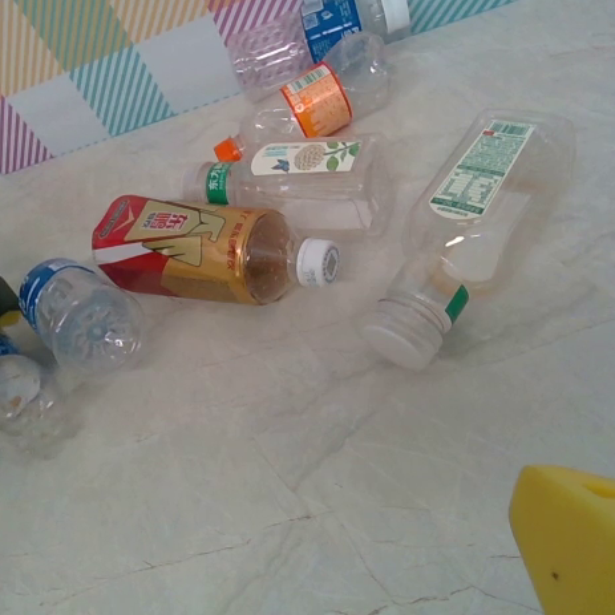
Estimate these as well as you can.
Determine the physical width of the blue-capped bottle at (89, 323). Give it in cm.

My estimate is 6.0cm.

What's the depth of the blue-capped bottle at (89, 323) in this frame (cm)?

About 34.5cm from the camera.

